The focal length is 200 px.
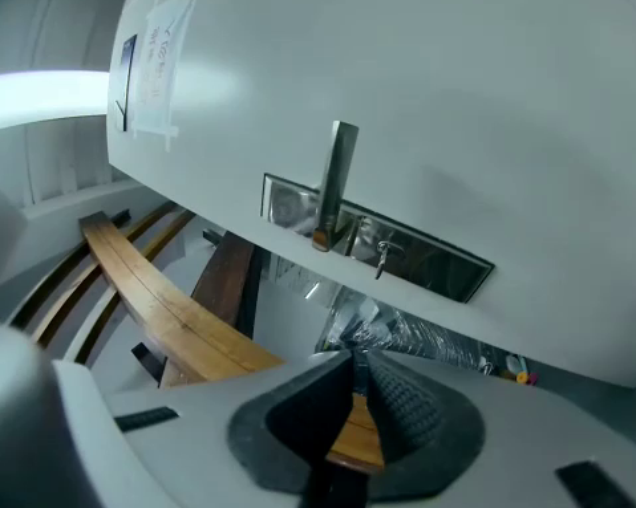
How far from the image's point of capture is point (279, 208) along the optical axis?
0.302m

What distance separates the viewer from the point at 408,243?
0.236 m

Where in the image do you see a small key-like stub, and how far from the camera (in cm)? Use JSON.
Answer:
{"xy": [383, 257], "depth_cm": 25.8}

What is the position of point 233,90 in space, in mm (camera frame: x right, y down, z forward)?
(-139, -244, 255)

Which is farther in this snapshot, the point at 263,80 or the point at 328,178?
the point at 263,80

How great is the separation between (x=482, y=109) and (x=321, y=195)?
193mm

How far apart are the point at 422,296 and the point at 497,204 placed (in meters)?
0.162

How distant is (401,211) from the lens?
0.227m

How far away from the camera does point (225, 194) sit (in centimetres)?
34.9

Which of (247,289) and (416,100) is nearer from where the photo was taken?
(416,100)

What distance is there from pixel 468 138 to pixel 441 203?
0.079 meters

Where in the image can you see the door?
(529, 118)

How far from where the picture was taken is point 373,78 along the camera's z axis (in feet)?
0.572

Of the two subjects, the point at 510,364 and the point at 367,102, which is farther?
the point at 510,364

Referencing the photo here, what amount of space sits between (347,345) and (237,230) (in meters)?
0.695

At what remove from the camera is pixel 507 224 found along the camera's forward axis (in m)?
0.170

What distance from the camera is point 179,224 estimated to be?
1.109 meters

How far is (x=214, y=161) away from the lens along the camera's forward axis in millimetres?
328

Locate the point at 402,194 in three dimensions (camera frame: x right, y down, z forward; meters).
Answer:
(0.099, -0.072, 0.218)
